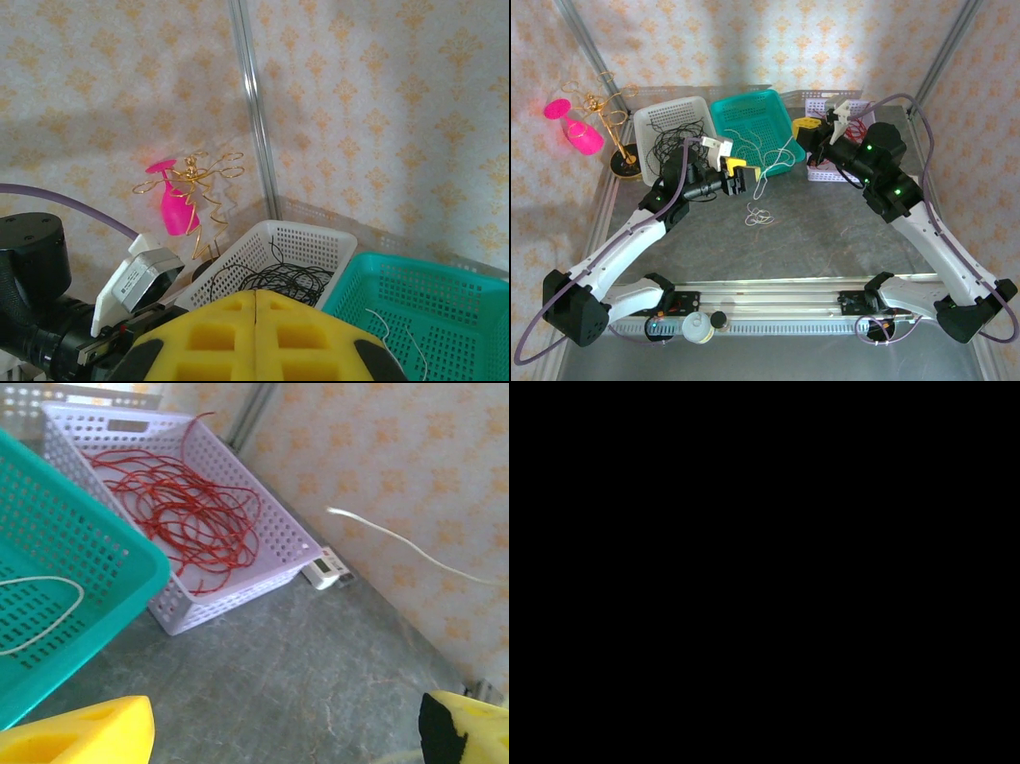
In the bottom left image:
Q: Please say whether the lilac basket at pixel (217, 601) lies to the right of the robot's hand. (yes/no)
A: no
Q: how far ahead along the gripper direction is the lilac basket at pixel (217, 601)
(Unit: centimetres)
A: approx. 27.3 cm
